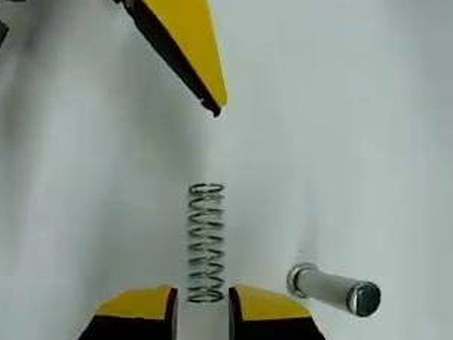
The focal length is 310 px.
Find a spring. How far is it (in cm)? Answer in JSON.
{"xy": [204, 232], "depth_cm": 13.4}
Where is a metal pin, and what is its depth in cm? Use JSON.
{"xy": [355, 297], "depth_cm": 7.3}
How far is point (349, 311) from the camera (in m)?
0.073
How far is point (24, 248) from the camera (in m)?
0.132
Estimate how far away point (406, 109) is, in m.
0.154
